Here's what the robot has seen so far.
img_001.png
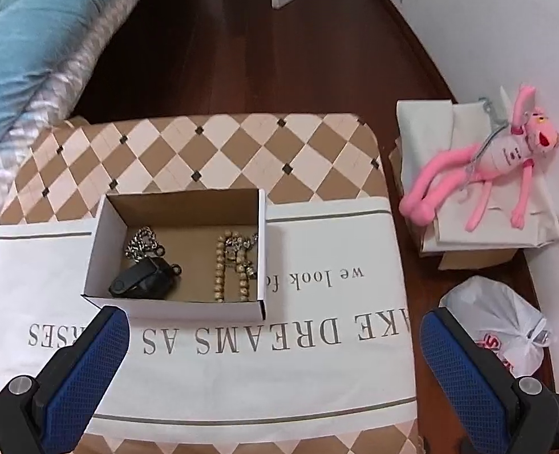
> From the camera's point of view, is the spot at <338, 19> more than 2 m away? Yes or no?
no
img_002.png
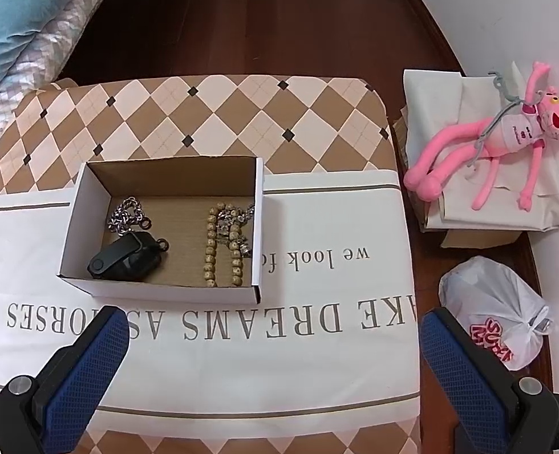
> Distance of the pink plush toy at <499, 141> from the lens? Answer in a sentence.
I'd estimate 0.657 m.
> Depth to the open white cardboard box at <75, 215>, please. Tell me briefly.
Maybe 0.289 m.
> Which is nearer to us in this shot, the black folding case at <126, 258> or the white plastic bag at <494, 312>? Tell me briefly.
The black folding case, it seems.
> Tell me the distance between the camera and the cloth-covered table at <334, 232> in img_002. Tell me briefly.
Looks like 0.360 m.
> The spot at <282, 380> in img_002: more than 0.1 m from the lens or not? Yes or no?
yes
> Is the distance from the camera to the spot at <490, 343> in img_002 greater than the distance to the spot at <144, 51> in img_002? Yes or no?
no
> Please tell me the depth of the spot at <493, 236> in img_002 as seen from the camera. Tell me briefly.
Roughly 0.712 m from the viewpoint.
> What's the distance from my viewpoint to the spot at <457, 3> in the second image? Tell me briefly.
Around 0.913 m.
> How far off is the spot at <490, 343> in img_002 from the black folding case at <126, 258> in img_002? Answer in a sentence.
My estimate is 0.639 m.
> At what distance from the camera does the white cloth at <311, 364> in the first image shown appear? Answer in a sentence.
The depth is 0.338 m.
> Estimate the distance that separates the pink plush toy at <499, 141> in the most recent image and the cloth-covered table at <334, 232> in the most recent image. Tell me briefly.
Estimated: 0.561 m.
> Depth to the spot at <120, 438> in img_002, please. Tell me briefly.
0.269 m.
